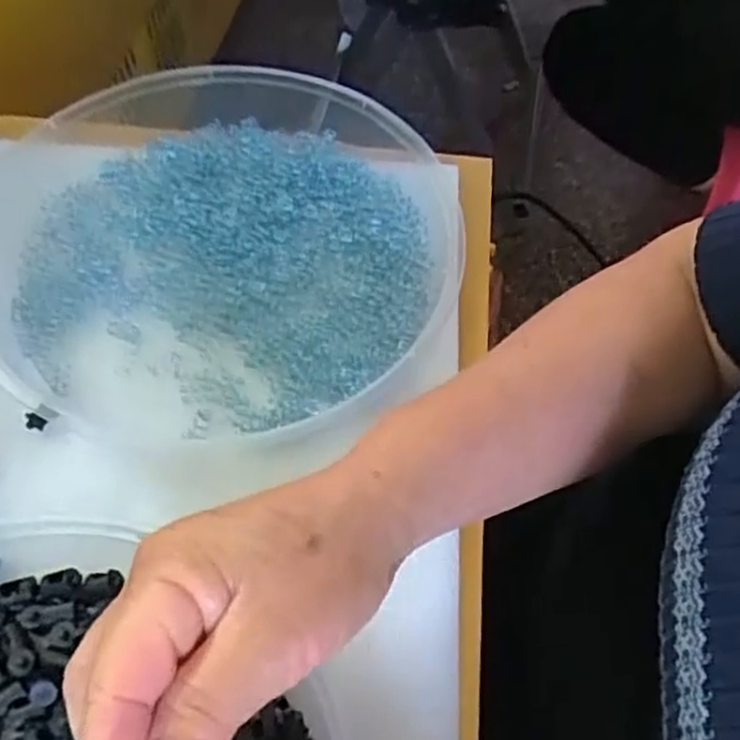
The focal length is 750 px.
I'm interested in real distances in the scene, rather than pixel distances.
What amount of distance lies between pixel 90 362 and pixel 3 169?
0.512 feet

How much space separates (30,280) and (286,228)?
5.32 inches

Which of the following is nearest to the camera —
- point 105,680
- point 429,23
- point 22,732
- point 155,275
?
point 105,680

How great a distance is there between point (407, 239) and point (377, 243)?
0.016m

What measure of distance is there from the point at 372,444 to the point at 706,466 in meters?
0.110

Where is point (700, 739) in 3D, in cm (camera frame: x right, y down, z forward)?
(9.2, 10.3, 20.3)

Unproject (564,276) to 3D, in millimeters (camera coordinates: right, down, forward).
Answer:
(341, -163, 1309)

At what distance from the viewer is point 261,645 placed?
0.203 m

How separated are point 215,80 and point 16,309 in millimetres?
183

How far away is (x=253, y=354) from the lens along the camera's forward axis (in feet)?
1.228

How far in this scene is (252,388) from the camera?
36.5 cm

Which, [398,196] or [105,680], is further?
[398,196]

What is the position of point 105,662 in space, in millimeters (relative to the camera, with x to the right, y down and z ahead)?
(-70, 78, 202)

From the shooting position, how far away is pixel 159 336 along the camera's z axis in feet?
1.256

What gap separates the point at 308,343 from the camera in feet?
1.225

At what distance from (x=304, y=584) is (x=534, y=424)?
11.1 cm

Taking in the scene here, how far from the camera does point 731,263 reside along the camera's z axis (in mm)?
297

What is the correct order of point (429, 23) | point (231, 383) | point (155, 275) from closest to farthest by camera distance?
1. point (231, 383)
2. point (155, 275)
3. point (429, 23)

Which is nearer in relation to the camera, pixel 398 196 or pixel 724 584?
pixel 724 584

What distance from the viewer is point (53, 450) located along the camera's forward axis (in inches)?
13.66

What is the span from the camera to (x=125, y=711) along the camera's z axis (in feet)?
0.650

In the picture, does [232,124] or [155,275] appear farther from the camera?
[232,124]

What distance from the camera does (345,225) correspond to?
422 mm
